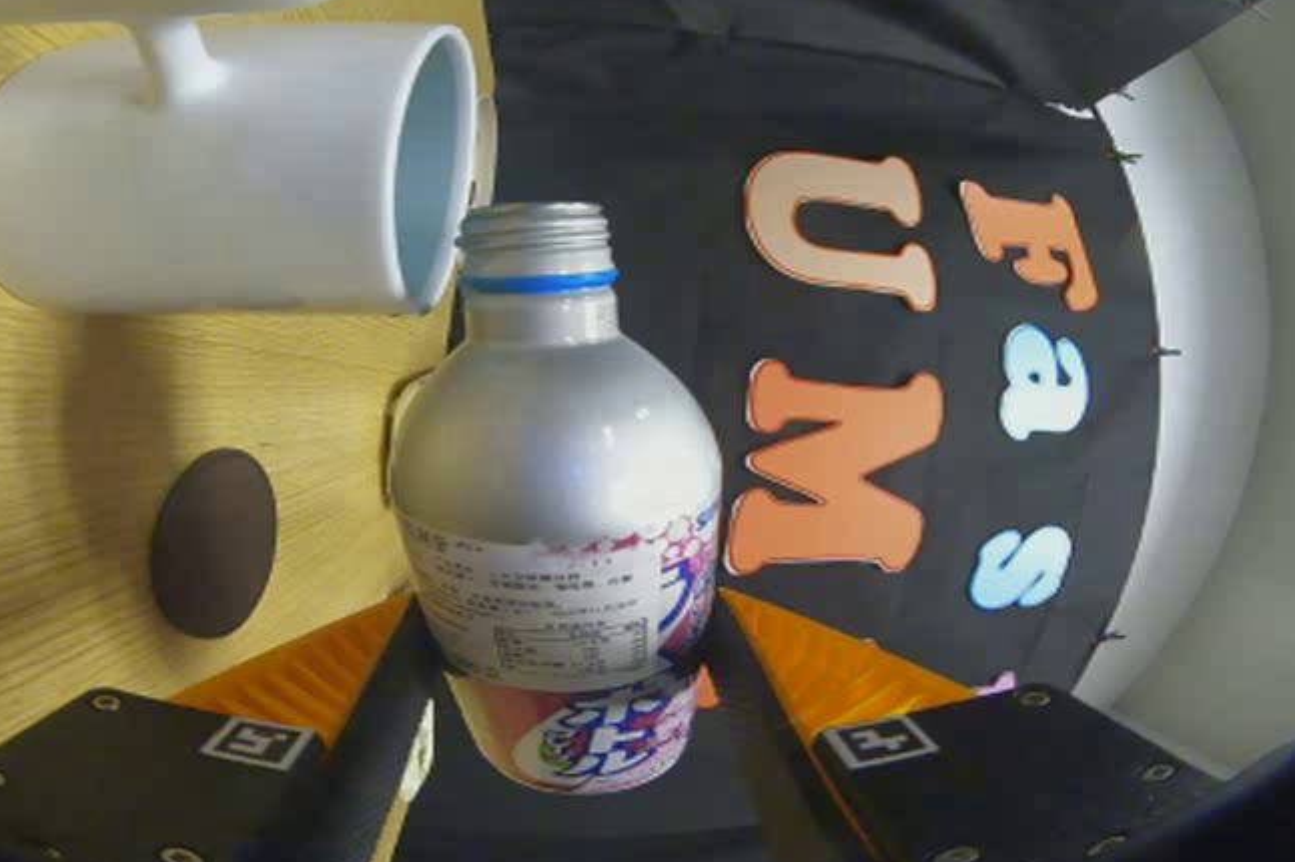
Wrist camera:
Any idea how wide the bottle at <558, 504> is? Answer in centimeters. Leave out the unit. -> 5.9
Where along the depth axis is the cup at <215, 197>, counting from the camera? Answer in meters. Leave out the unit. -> 0.088
